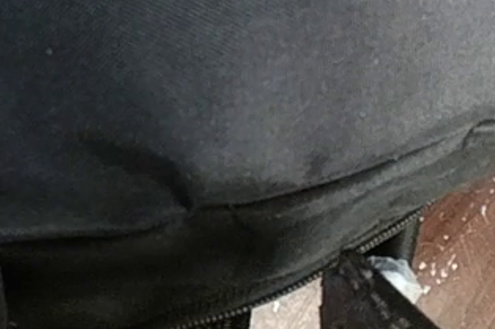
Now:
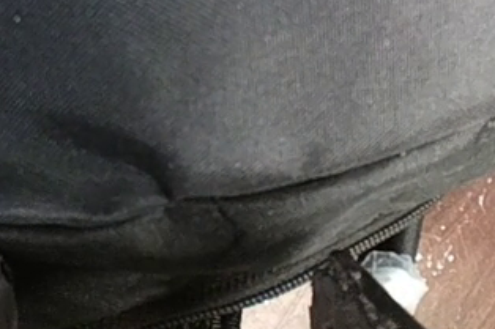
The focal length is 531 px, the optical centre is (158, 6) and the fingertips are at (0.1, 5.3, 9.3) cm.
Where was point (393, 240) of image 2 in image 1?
[390, 243]
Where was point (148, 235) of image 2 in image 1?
[169, 242]
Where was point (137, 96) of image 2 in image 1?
[157, 116]
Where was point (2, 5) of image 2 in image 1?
[35, 39]
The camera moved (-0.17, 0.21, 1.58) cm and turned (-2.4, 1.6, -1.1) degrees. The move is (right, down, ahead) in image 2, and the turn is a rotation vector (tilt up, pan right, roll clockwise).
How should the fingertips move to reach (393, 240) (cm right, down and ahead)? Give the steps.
Match in image 1: (390, 243)
Lens distortion: significant, but it mostly cancels in the depth
Corrected for the turn = (390, 243) rotated by (2.4, -1.6, 1.1) degrees = (364, 218)
Parallax in x = 364 - 393 = -29 px
Pixels from centre = 364 - 158 = 206 px
Depth = (focal length · move right - pixels from centre · move ahead) / parallax = (531 · (-0.17) - 206 · 1.58) / (-29) = (-90.27 - 325.48) / (-29) = -415.75 / (-29) = 14.3 cm
Right of the camera ≈ 7.3 cm
Down from the camera ≈ 7.3 cm
Offset = (right, down, depth) - fingertips = (7.3, 7.3, 14.3) - (0.1, 5.3, 9.3) = (7.2, 2.0, 5.0) cm
If I closed now, would that point be between the fingertips? no
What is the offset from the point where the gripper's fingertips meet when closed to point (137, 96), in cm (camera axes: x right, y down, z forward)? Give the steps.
Match in image 1: (157, 116)
Lens distortion: small
Corrected for the turn = (157, 116) rotated by (2.4, -1.6, 1.1) degrees = (140, 93)
Parallax in x = 140 - 137 = 3 px, too small to triangulate
Depth by eye ≈ 7.8 cm
Right of the camera = (x - centre x) · depth / focal length = (137 - 158) · 7.8 / 531 = -0.3 cm
Down from the camera = (y - centre y) · depth / focal length = (96 - 6) · 7.8 / 531 = 1.3 cm
Offset = (right, down, depth) - fingertips = (-0.3, 1.3, 7.8) - (0.1, 5.3, 9.3) = (-0.4, -4.0, -1.5) cm
If I closed now, would that point be between the fingertips? no
